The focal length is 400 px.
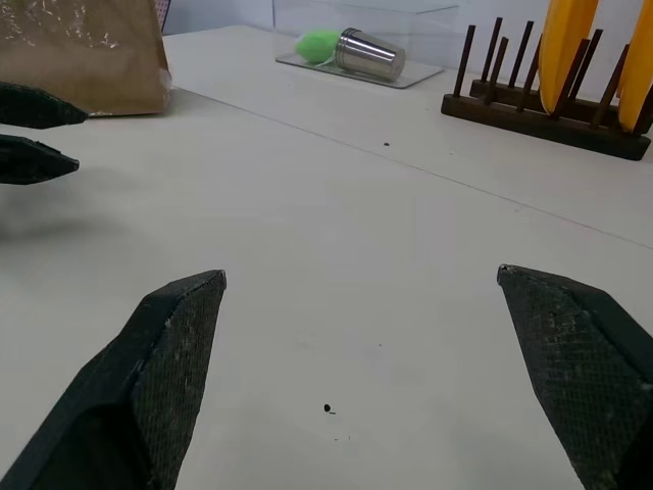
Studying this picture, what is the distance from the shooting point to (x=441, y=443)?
0.145m

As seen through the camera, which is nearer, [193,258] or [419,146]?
[193,258]

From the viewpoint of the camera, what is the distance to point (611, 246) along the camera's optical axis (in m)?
0.262

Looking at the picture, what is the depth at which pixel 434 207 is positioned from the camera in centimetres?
29.4

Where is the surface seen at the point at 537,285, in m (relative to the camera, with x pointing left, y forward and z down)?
(-0.047, 0.086, 0.009)

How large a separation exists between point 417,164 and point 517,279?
275mm

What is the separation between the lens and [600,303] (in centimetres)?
7.3

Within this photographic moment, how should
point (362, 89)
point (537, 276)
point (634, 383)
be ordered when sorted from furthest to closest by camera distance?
point (362, 89) → point (537, 276) → point (634, 383)

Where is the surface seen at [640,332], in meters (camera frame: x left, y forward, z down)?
(-0.053, 0.066, 0.015)

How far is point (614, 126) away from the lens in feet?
1.340

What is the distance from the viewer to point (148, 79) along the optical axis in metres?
0.408

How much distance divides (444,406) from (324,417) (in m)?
0.048

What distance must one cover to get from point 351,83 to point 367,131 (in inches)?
6.60

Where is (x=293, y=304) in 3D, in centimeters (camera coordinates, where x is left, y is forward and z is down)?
(1.5, 20.8, 3.1)

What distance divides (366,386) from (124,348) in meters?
0.125

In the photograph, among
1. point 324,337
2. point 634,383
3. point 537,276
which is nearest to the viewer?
point 634,383

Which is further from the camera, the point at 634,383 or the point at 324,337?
the point at 324,337

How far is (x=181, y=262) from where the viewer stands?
229 mm

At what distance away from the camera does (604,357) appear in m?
0.066

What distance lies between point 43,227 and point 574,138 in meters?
0.471

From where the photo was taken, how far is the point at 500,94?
1.644 ft

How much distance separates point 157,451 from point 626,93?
46.8 centimetres
